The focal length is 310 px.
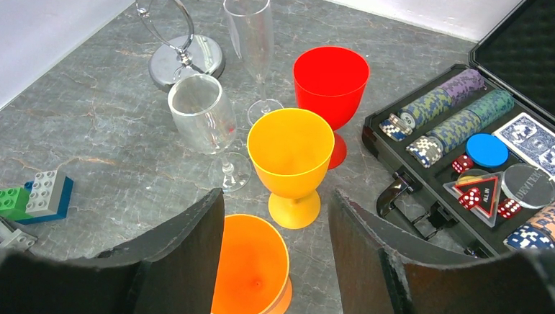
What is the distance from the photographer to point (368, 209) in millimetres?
434

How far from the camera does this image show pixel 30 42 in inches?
25.86

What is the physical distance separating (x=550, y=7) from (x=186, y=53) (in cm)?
57.4

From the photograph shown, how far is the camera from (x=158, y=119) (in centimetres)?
54.7

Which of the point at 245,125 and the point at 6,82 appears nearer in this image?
the point at 245,125

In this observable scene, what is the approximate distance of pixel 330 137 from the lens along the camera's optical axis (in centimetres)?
30.9

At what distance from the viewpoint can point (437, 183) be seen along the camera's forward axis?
392 mm

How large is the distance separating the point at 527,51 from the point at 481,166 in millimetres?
201

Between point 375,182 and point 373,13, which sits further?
point 373,13

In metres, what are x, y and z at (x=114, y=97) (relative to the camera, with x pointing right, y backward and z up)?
(-0.305, -0.583, 0.111)

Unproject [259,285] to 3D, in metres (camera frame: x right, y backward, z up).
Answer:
(-0.019, -0.337, -0.140)

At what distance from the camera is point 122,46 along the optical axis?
0.658 m

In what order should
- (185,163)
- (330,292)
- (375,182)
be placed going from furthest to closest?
(185,163)
(375,182)
(330,292)

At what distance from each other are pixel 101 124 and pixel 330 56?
0.420m

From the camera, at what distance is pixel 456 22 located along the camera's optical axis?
0.603 meters

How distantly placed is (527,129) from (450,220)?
178 millimetres

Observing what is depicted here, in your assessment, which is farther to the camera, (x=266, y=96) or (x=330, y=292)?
(x=266, y=96)

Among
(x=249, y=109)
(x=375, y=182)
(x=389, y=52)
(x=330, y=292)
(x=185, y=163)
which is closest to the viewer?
(x=330, y=292)

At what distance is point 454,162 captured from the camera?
15.95 inches

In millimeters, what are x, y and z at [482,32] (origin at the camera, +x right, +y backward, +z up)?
(394, -592, 239)

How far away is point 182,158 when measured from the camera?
19.72 inches

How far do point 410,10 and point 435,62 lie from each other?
14.2 cm

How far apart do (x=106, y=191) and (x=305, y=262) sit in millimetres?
323
